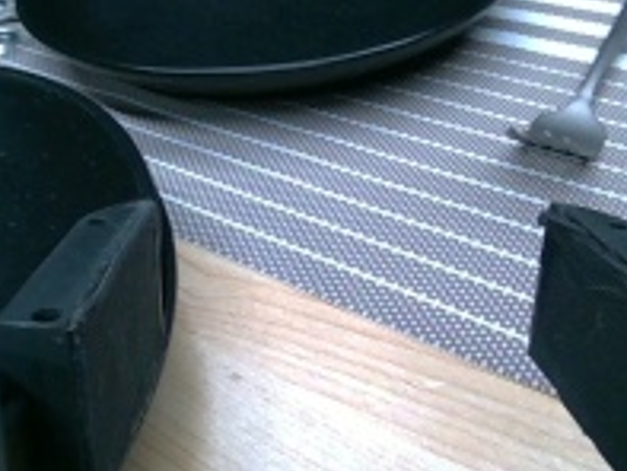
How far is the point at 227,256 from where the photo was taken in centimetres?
19.4

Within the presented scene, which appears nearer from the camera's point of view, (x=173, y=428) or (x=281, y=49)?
(x=173, y=428)

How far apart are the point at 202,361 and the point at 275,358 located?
0.059ft

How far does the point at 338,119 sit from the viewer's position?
0.243 m

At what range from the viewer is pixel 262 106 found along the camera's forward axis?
25.2cm

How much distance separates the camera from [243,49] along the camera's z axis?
10.61 inches

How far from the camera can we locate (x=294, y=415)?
0.506 feet

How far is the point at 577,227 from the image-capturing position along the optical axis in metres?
0.094

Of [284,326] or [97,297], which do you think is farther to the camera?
[284,326]

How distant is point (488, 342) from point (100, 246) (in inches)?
4.26

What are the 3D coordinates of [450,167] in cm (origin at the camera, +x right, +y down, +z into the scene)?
(4.3, -2.1, 21.8)

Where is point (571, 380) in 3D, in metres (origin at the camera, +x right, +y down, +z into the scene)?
(0.035, 0.019, 0.094)

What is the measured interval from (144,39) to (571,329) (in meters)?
0.233

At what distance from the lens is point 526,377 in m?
0.158

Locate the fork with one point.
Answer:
(574,125)

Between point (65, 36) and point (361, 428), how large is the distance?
19.5cm

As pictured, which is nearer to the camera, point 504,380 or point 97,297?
point 97,297

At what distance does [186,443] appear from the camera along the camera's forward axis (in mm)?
150
